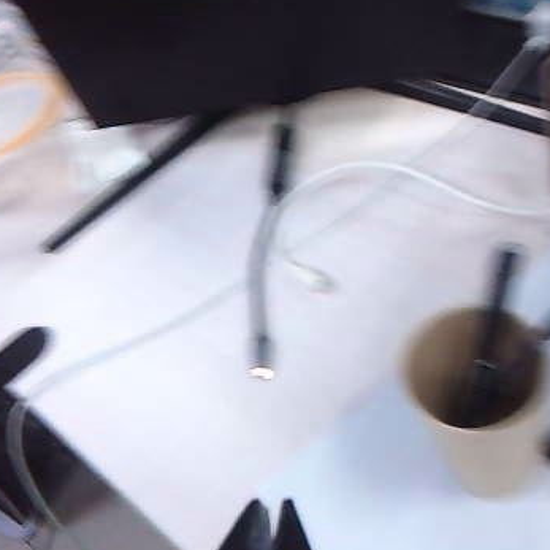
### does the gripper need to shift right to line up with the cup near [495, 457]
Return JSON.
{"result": true}

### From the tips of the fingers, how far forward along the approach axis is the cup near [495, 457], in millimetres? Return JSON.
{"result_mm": 184}

